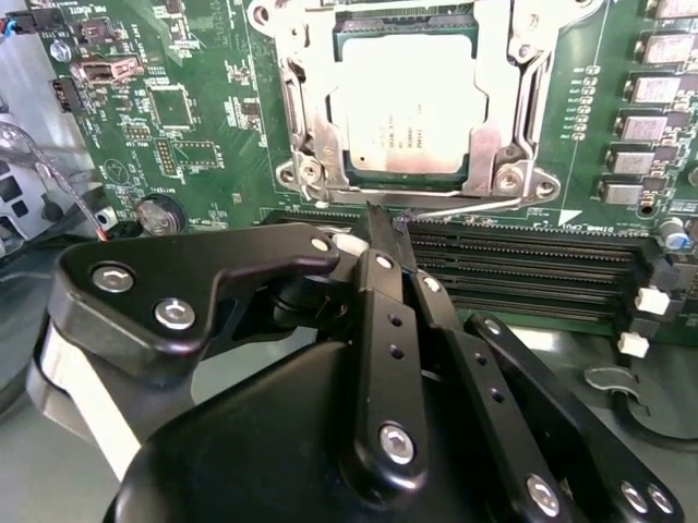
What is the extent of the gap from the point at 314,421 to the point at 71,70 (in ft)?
0.531

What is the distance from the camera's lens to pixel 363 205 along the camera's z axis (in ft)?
0.548

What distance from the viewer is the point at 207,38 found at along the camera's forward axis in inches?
5.82

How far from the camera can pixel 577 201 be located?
0.144 metres

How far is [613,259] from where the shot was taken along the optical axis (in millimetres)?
151

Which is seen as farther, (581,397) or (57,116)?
(57,116)

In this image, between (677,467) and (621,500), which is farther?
(677,467)

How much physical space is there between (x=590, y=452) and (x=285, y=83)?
0.132 meters

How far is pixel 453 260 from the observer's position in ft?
0.555

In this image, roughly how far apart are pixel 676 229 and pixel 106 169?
0.225 m

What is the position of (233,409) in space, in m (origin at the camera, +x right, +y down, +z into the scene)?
(-0.017, 0.022, 0.064)

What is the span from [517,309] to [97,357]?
0.149 m

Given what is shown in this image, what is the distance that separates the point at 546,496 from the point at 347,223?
124 millimetres

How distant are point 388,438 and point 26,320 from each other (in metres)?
0.221

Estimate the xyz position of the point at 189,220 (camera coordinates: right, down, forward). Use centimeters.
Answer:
(-7.3, -1.8, 19.8)

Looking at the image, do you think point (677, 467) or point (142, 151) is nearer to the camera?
point (677, 467)

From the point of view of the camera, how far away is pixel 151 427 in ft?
0.211

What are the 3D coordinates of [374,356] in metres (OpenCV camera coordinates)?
(0.005, 0.018, 0.078)

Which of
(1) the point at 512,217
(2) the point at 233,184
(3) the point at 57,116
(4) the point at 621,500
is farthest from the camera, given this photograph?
(3) the point at 57,116

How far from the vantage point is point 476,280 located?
17.1 cm

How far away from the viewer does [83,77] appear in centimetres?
15.4

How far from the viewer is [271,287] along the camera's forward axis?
4.26 inches

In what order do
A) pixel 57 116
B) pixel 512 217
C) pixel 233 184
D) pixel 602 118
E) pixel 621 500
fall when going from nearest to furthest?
1. pixel 621 500
2. pixel 602 118
3. pixel 512 217
4. pixel 233 184
5. pixel 57 116
